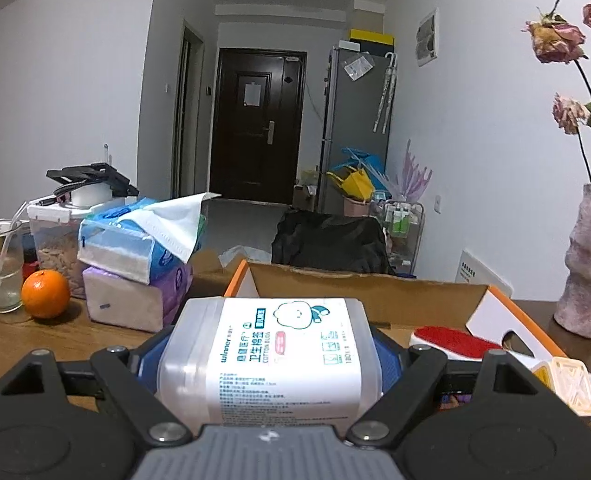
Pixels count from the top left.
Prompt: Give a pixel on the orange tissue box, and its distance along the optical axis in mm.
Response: No orange tissue box in view, so I can't say.

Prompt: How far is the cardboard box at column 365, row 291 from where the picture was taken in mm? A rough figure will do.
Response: Somewhere near 416 mm.

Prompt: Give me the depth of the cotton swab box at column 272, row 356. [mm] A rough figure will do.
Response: It's about 104 mm away.

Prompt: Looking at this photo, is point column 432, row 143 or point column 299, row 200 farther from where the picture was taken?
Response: Point column 299, row 200 is further.

